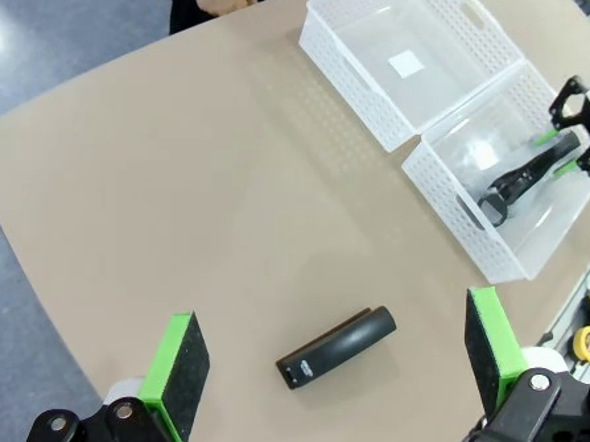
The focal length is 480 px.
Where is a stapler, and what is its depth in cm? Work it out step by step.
Position in the image: (335, 346)
Edge pixels: (328, 331), (346, 361)
Apparent span = √((346 − 328)² + (361 − 331)²) = 35 px
True span ≈ 3.4 cm
Distance = focal length × true span ÷ apparent span = 480 × 3.4 ÷ 35 = 46.6 cm
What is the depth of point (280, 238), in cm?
50.9
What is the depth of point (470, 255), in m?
0.574
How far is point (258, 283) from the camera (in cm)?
48.2
